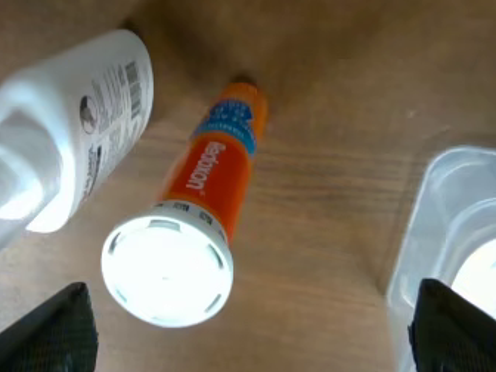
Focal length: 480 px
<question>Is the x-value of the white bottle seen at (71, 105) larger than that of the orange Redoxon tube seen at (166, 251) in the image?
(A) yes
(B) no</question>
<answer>B</answer>
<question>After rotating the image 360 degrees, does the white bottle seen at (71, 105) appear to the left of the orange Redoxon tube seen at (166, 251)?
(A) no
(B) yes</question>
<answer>B</answer>
